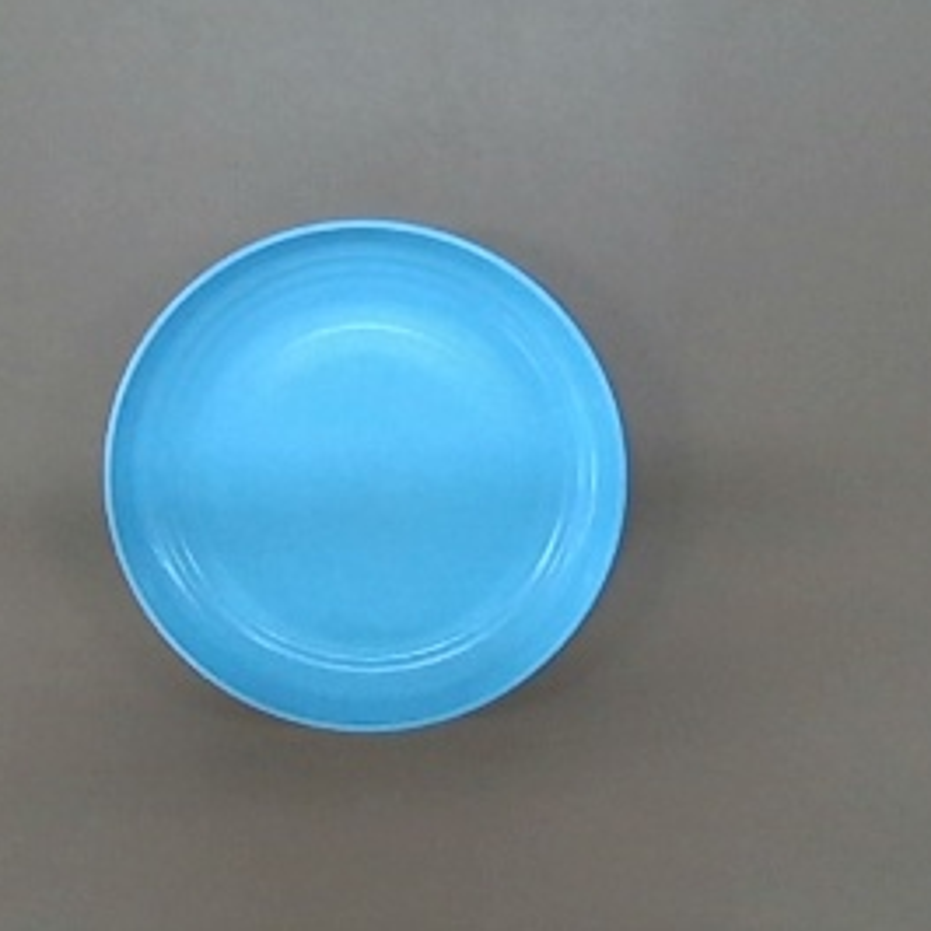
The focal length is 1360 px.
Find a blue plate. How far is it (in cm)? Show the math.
Position in the image: (362, 453)
Opposite edges: (106, 476), (624, 476)
Apparent size = 624 - 106 = 518 px
Actual size: about 19.5 cm
Distance = focal length * actual size / apparent size = 1360 * 19.5 / 518 = 51.2 cm
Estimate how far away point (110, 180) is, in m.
0.511
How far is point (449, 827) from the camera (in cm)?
56.6
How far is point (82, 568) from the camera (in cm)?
54.4
